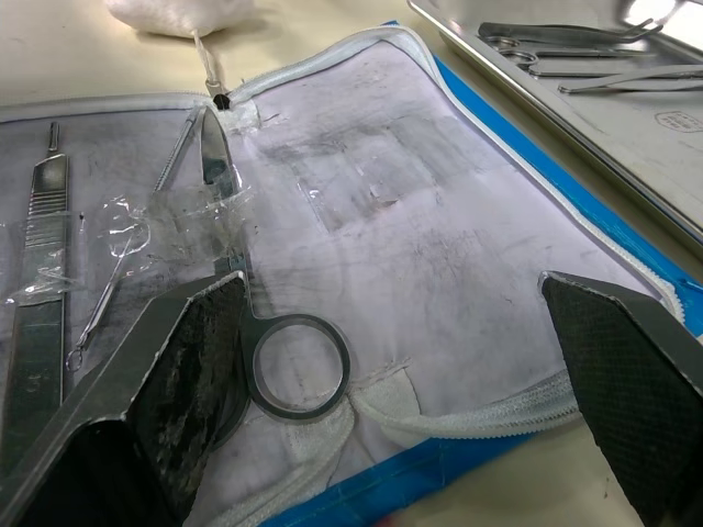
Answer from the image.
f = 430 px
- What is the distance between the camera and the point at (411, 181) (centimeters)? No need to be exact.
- 14 centimeters
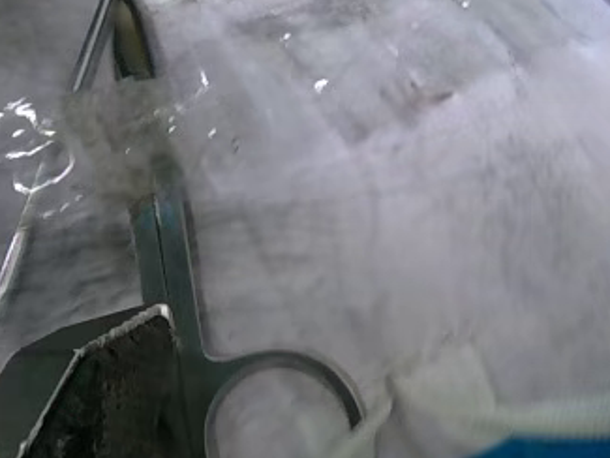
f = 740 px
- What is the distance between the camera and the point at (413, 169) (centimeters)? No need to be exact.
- 13 centimeters
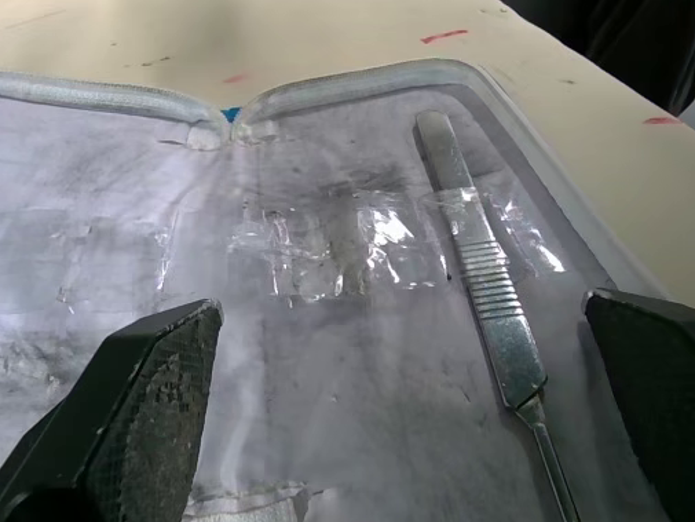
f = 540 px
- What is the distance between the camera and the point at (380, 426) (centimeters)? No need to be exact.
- 9 centimeters
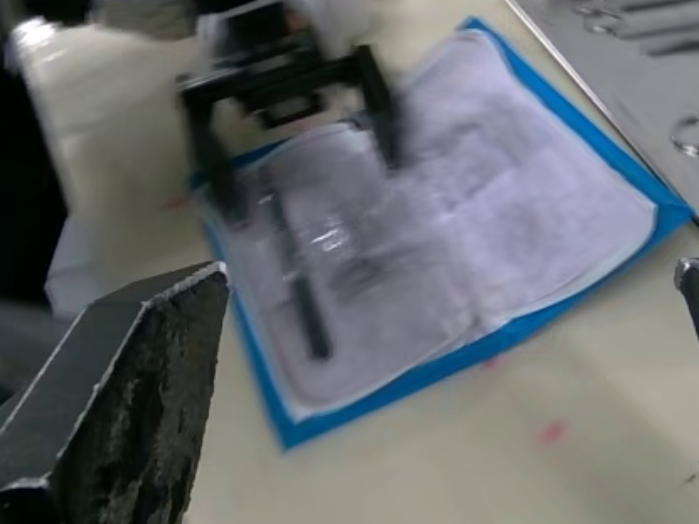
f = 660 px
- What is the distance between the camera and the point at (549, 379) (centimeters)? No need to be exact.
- 25 centimeters
